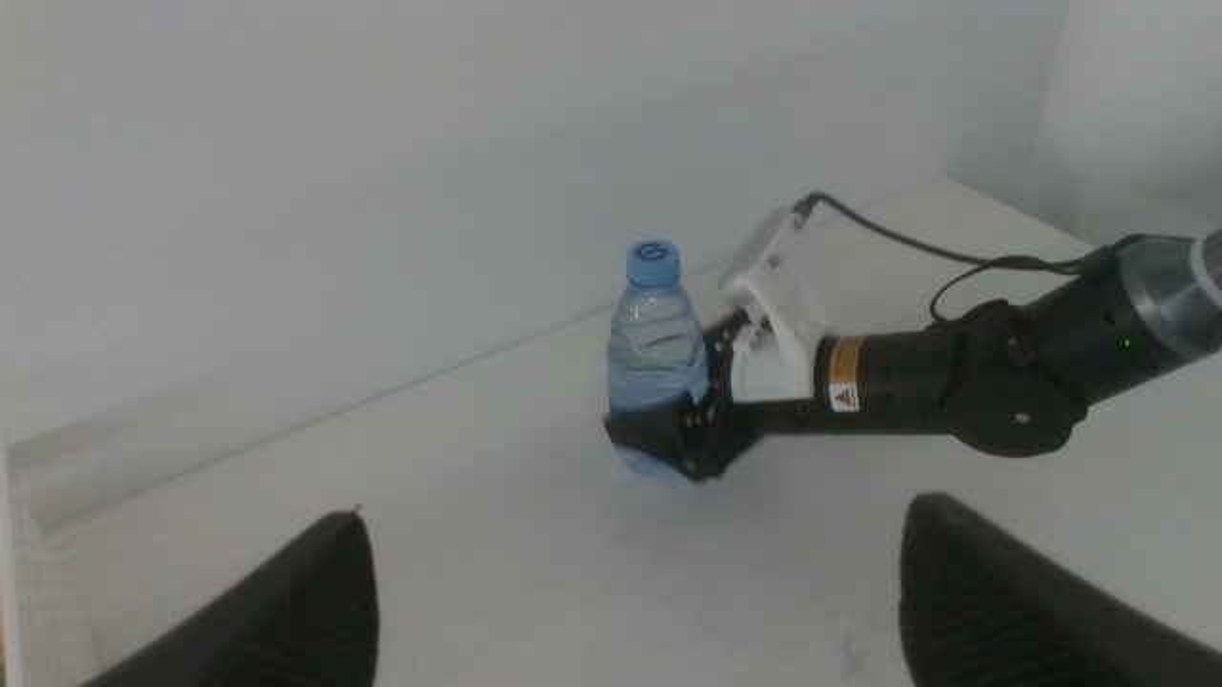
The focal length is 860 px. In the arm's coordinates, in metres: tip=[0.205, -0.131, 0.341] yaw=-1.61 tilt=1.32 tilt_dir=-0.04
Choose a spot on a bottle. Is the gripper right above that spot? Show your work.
Bottle: at (655, 353)
Spot straight below the gripper: below the image
Offset right in the image ≈ 0.018 m
Offset up in the image ≈ 0.336 m
Image right, in the arm's axes = (cos(yaw), sin(yaw)) = (cos(-1.61), sin(-1.61)) = (-0.039, -0.999)
Image up, in the arm's axes = (-sin(yaw), cos(yaw)) = (0.999, -0.039)
Move = offset right × image right + offset up × image up = 0.018 × (-0.039, -0.999) + 0.336 × (0.999, -0.039) = (0.335, -0.031) m
New position = tip + move = (0.205, -0.131) + (0.335, -0.031) = (0.540, -0.162) m
Length of the move = √(0.335² + (-0.031)²) = 0.336 m
Lined up (within 0.02 m)? 0.336 ≥ 0.02, so no
